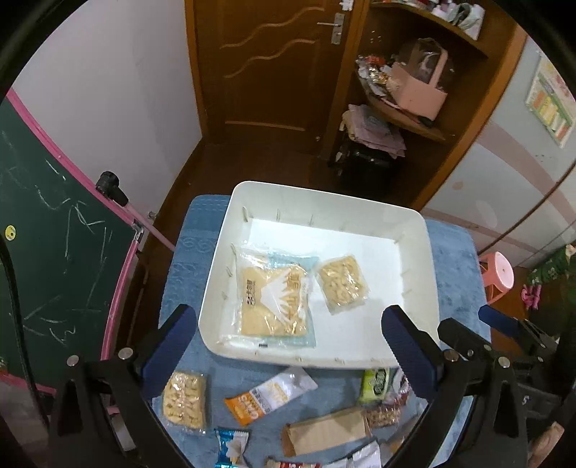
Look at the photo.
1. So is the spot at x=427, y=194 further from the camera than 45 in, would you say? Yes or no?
No
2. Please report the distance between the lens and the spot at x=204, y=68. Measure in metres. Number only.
0.952
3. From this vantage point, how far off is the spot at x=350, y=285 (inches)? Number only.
12.9
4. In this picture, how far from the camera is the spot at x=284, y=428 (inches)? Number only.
9.4
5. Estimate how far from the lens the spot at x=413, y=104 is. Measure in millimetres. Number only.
593
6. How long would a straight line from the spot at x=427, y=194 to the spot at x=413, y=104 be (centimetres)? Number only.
36.7
